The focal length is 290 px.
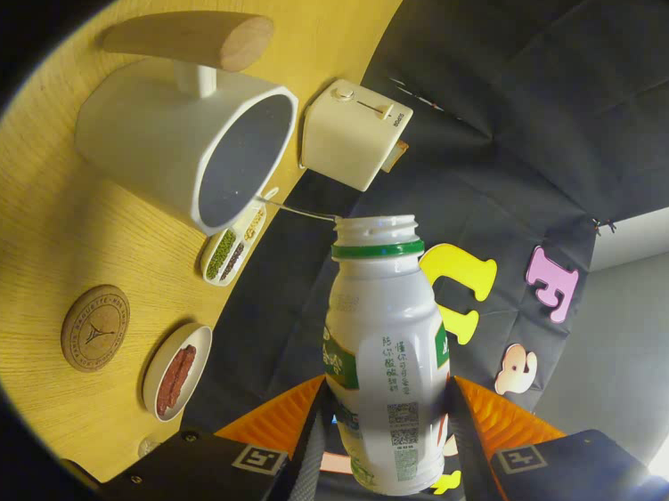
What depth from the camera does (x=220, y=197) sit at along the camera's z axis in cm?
14.4

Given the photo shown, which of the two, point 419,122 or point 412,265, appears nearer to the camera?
point 412,265

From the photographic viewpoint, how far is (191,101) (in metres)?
0.08

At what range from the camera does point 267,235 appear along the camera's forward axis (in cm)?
86.9

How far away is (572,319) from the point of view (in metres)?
1.10

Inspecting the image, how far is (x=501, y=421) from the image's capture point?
77mm

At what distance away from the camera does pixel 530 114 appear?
0.81 meters

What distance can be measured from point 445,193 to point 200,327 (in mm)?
982

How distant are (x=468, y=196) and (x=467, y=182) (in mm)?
70

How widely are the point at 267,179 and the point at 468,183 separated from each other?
112.9cm

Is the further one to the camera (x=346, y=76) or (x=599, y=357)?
(x=599, y=357)

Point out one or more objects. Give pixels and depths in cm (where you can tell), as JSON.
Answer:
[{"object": "cream toaster", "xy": [352, 134], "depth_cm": 48.8}, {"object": "round cork coaster", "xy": [95, 327]}, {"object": "wooden table", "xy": [49, 228]}, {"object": "dark red filling", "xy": [176, 373]}, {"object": "white cup", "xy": [191, 143], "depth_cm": 8.2}, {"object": "white plastic bottle", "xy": [385, 352], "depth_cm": 10.0}]

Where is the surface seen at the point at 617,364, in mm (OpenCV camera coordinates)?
(2129, 1016, 1272)

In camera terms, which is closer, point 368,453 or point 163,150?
point 163,150

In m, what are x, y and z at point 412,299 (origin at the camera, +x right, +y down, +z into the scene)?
(0.029, 0.021, 0.104)

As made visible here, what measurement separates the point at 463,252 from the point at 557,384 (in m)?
1.96

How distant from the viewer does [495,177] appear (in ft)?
3.60

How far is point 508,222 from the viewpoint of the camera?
1.11 m
